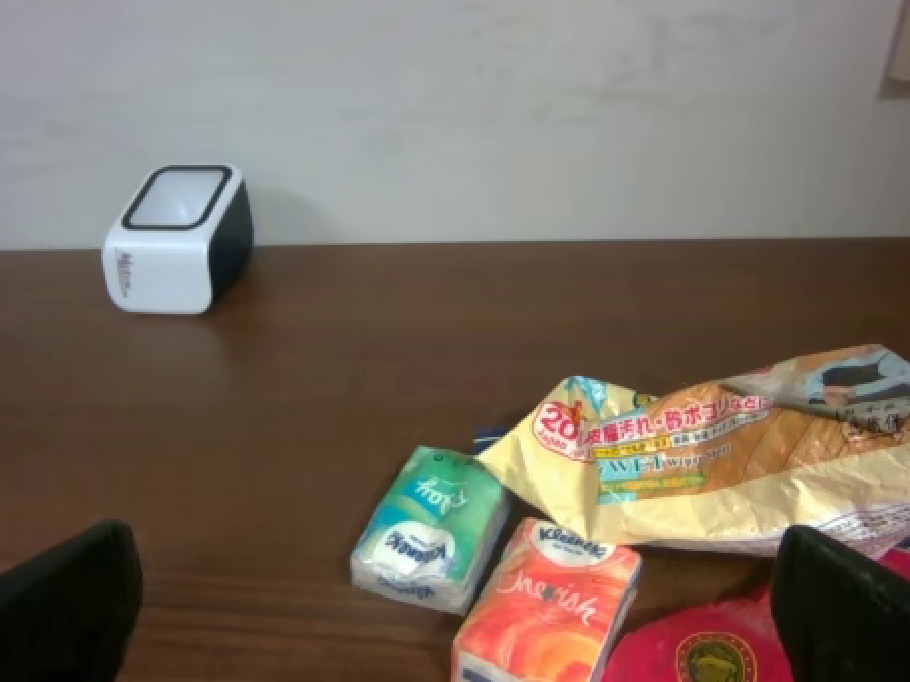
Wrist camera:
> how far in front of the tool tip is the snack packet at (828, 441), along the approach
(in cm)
11.1
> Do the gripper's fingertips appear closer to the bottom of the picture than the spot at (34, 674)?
no
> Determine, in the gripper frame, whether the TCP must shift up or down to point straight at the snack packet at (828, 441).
down
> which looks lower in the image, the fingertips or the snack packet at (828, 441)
the fingertips
